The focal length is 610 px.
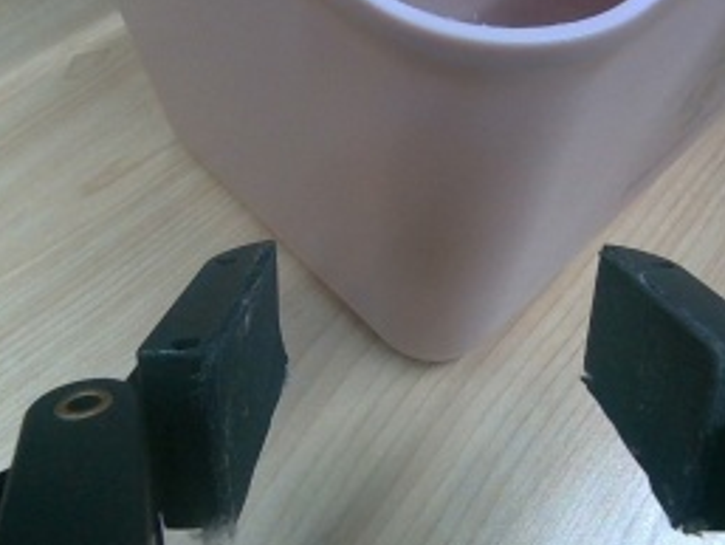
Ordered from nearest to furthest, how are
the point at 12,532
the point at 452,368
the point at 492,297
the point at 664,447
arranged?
1. the point at 12,532
2. the point at 664,447
3. the point at 492,297
4. the point at 452,368

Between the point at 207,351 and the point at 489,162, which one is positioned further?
the point at 489,162

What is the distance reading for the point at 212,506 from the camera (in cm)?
7.7

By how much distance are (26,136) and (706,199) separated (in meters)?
0.26

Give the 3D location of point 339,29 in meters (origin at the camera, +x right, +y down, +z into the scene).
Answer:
(-0.003, -0.033, 0.083)

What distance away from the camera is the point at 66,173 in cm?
23.0

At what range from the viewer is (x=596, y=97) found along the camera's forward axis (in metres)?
0.08

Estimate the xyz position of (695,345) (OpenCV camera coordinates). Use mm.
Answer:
(42, 9, 76)

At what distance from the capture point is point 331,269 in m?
0.18

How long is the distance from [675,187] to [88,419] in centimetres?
21.7

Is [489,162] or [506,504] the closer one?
[489,162]

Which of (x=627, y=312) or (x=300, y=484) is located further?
(x=300, y=484)

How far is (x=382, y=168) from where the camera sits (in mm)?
99

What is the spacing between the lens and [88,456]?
6.2cm

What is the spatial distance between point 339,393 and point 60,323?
9.4 cm

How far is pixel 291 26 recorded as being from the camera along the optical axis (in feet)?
0.30

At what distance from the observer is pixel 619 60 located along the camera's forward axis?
81 millimetres

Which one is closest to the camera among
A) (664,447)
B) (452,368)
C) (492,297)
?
(664,447)

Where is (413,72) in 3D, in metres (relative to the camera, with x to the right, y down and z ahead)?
(0.007, -0.025, 0.078)

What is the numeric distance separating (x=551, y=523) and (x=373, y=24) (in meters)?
0.14

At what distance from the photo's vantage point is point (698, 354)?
2.95 inches

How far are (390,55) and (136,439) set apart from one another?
0.05 metres
